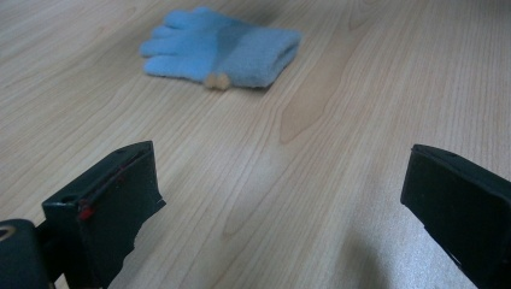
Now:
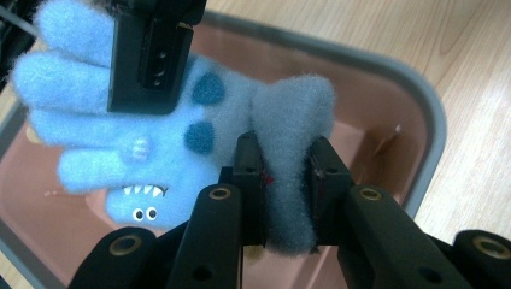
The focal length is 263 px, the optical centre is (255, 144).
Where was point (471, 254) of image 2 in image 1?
on the gripper
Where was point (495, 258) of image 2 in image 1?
on the gripper
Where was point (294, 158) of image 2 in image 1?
moved
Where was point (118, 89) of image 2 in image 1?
moved
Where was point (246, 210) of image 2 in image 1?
on the gripper
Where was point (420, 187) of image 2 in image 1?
out of view
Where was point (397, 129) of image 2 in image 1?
out of view
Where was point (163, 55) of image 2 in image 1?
moved
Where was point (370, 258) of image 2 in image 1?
on the gripper
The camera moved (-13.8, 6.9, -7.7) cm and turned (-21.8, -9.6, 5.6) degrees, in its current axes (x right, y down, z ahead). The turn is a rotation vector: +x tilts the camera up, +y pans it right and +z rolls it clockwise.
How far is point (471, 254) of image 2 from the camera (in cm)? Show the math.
Same point in image 1: it moves with the camera, so can't triangulate
Estimated depth ≈ 5.3 cm
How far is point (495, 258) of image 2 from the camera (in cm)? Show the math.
Same point in image 1: it moves with the camera, so can't triangulate
Estimated depth ≈ 5.2 cm
